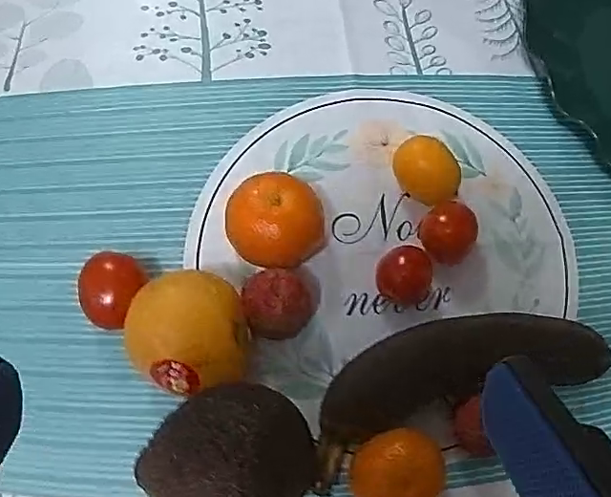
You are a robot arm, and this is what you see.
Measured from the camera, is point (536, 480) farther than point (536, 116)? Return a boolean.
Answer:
False
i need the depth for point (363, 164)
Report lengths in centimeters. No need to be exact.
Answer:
31 cm
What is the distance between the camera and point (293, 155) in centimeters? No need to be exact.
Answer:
31 cm
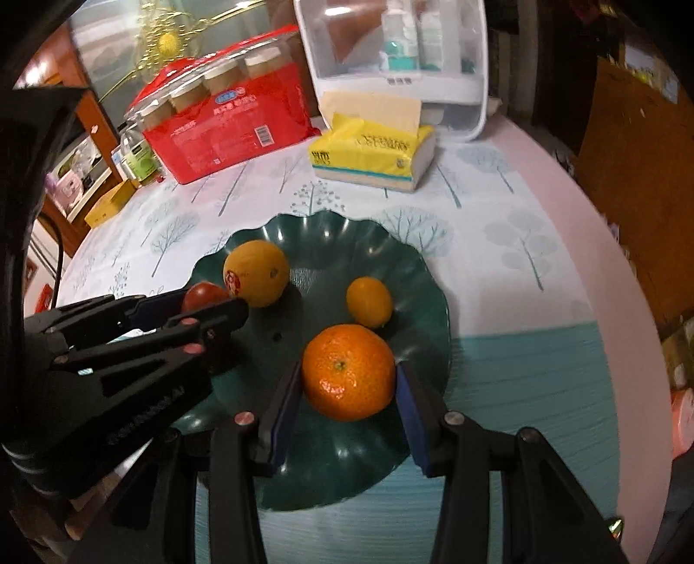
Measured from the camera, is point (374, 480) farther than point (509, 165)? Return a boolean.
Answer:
False
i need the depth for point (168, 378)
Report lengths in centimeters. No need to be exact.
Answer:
6 cm
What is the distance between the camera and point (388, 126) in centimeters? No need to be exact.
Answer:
25 cm
